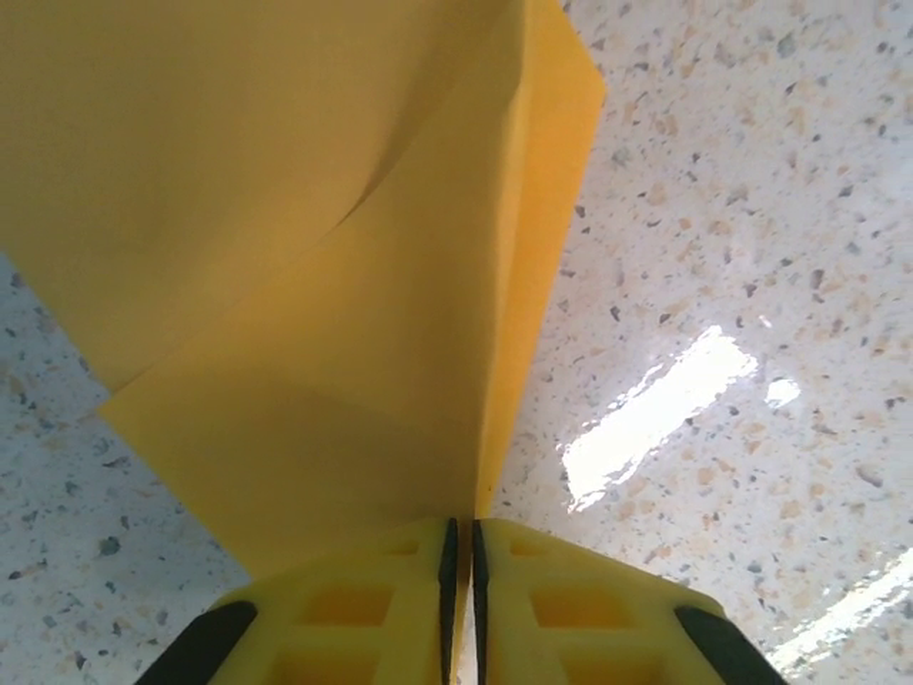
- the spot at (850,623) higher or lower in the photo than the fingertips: lower
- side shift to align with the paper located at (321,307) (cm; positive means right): -2.4
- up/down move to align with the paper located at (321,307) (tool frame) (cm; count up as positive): 3.5
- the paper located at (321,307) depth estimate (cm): 9.3
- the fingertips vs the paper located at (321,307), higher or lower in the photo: lower
